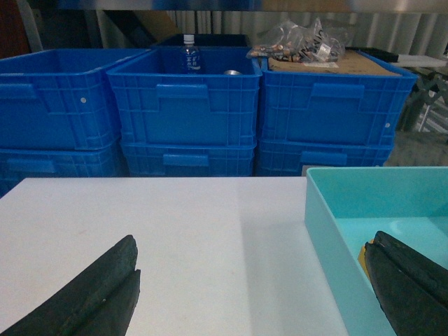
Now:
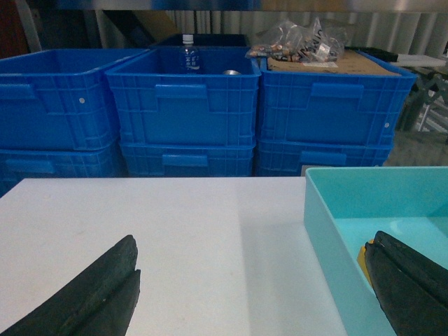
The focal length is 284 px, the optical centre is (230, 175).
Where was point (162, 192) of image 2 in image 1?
[162, 191]
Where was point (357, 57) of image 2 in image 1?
[358, 58]
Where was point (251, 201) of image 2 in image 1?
[252, 201]
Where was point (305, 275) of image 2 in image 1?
[306, 275]
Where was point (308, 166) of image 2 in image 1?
[309, 166]
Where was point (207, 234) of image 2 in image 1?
[208, 233]
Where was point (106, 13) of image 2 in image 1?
[106, 13]
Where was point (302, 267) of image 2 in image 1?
[302, 267]
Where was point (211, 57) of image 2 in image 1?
[212, 57]
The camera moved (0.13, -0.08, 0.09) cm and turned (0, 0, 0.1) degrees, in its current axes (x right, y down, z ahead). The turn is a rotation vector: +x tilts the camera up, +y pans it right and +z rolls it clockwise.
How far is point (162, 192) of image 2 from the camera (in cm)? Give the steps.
Match in image 1: (162, 191)
Lens distortion: small
Corrected for the turn = (162, 191) rotated by (0, 0, -0.1) degrees = (162, 191)
Disparity in y = 191 − 192 = -1 px, too small to triangulate
Estimated depth ≈ 57.0 cm
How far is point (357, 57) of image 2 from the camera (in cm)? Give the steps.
Match in image 1: (358, 58)
Lens distortion: small
Corrected for the turn = (358, 58) rotated by (0, 0, -0.1) degrees = (358, 58)
Disparity in x = 358 − 357 = 1 px, too small to triangulate
Estimated depth ≈ 82.1 cm
